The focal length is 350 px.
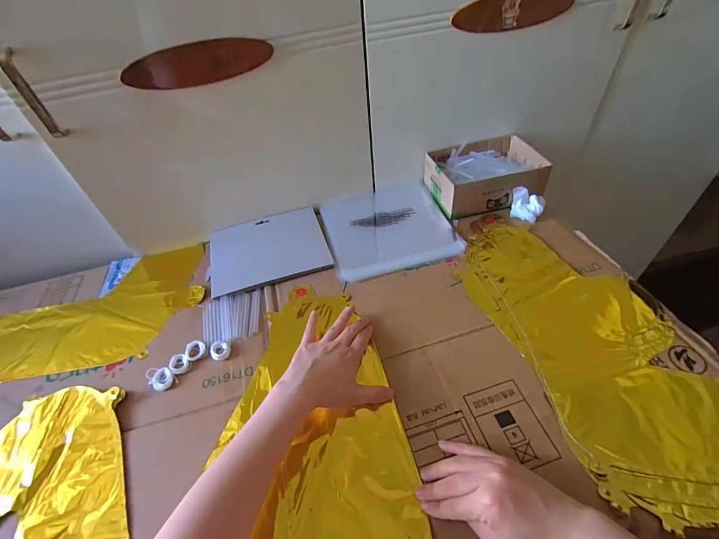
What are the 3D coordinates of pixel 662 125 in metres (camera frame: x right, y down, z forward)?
(0.977, -0.463, 1.139)

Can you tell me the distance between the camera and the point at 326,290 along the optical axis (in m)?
0.55

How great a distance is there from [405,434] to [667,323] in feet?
1.24

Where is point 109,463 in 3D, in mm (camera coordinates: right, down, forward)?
(-280, 218, 398)

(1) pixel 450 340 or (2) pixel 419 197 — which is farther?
(2) pixel 419 197

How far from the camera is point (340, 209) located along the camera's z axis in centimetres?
68.1

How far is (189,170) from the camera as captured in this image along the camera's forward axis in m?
0.60

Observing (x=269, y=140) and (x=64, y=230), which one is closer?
(x=269, y=140)

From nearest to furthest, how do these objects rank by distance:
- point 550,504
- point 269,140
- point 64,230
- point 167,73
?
point 550,504 < point 167,73 < point 269,140 < point 64,230

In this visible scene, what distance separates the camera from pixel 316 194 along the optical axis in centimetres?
70.9

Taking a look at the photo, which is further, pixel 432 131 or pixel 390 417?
pixel 432 131

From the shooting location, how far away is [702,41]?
0.99 meters

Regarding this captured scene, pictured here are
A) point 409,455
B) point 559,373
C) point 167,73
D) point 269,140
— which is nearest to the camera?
point 409,455

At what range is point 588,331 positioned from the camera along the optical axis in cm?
45.2

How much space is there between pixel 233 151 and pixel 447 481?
581mm

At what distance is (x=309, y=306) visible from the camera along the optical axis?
1.709ft

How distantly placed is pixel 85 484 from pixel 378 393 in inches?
13.14

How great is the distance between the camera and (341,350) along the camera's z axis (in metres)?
0.42

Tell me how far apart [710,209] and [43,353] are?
1876mm

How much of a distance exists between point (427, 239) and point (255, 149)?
0.34 metres

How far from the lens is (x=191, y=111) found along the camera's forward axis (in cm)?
55.3

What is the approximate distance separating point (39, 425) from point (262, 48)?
553 millimetres

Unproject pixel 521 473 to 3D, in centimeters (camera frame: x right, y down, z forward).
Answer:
(15.1, 18.9, 32.8)
